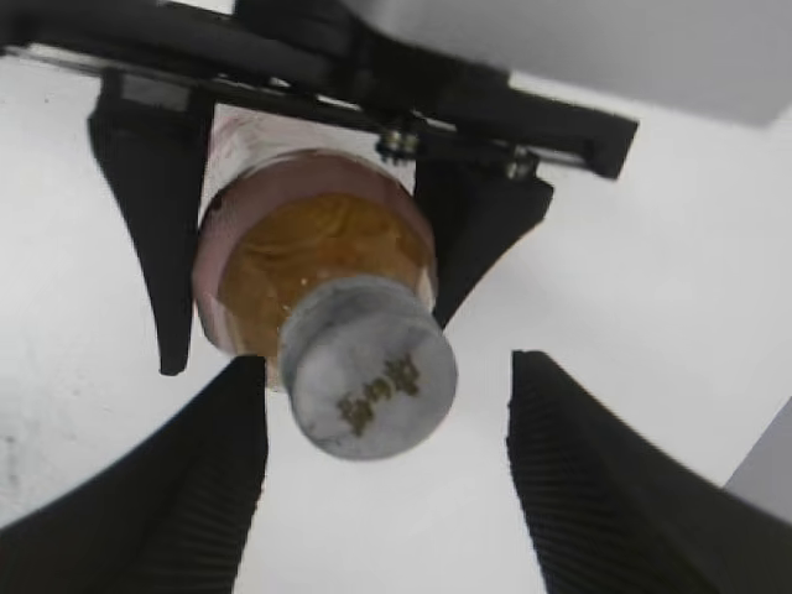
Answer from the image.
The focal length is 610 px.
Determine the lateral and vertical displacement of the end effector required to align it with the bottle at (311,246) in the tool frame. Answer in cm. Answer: Left 1.6 centimetres; up 2.8 centimetres
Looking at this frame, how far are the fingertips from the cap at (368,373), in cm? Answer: 3.1 centimetres
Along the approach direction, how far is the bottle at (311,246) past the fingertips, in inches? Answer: 0.5 inches
